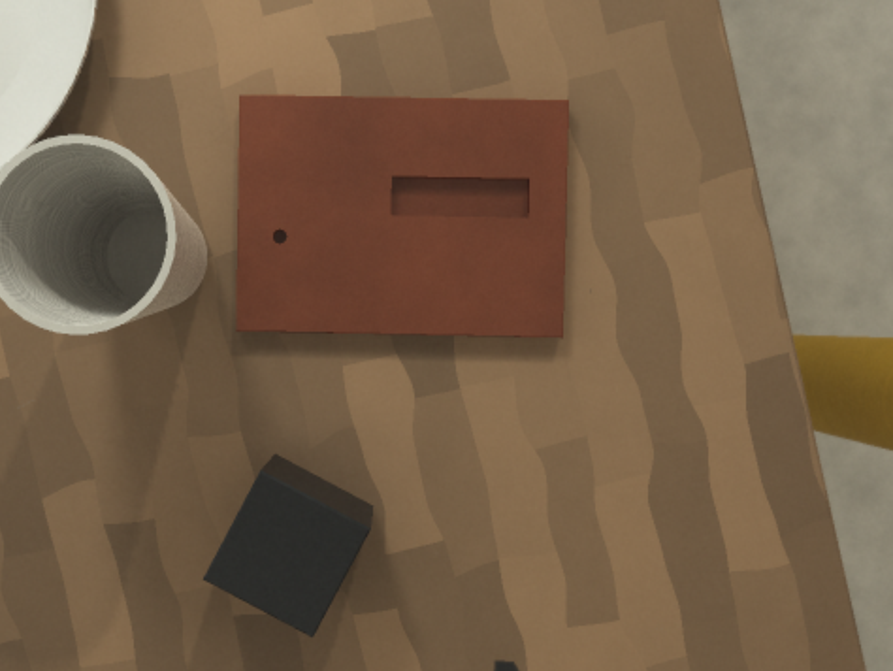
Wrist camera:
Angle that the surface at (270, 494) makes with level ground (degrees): 0°
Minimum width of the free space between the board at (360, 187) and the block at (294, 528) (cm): 6 centimetres
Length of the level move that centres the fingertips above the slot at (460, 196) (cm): 13 centimetres
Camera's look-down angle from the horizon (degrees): 87°
